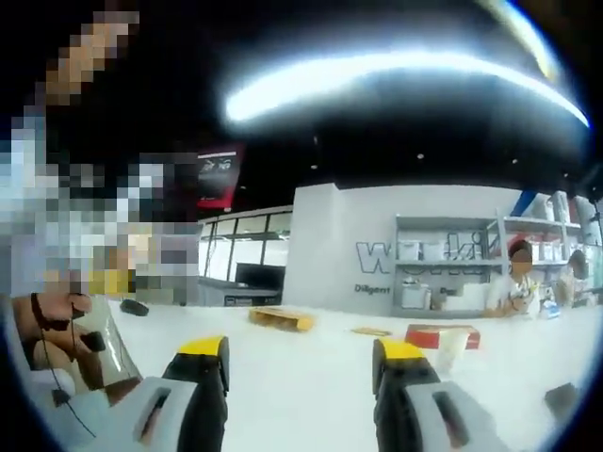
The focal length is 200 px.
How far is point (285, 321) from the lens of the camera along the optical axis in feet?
2.499

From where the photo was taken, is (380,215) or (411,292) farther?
(380,215)

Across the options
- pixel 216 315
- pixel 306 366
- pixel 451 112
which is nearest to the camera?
pixel 306 366

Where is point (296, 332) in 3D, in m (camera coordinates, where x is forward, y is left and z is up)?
(0.678, 0.032, -0.319)

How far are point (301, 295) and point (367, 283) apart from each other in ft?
3.291

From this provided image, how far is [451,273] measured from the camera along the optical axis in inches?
82.81

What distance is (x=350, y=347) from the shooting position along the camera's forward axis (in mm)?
537

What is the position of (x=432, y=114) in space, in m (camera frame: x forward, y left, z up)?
(1.622, -1.521, 1.565)

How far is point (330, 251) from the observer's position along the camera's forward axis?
9.847 feet

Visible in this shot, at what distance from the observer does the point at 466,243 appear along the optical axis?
2096mm

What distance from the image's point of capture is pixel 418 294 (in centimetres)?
183.7

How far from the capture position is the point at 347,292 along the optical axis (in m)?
2.861

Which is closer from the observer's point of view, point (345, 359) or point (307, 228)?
point (345, 359)

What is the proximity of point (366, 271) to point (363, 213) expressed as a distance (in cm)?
93.3

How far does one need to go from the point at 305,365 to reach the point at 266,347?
0.147 metres

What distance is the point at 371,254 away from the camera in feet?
9.304

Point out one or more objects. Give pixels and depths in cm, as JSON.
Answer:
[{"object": "pouch", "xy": [371, 331], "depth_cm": 74.1}]

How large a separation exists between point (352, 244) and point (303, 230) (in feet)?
2.680
